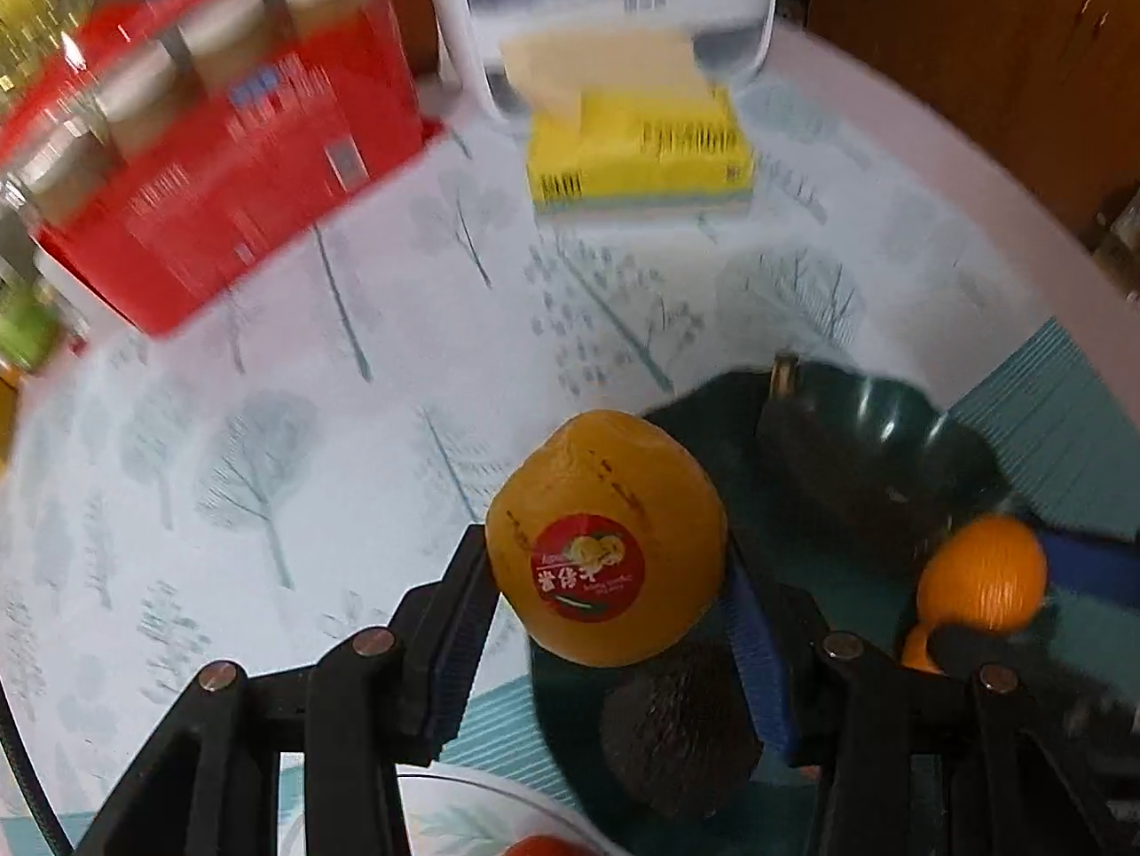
Which is smaller in the real world: the red sticker or the yellow tissue box @ column 640, row 150?
red sticker
If the yellow tissue box @ column 640, row 150 is the reference, is the red sticker closer to the camera or farther away?
closer
The yellow tissue box @ column 640, row 150 won't move. To reach it, does the red sticker go up or down in the image?
up
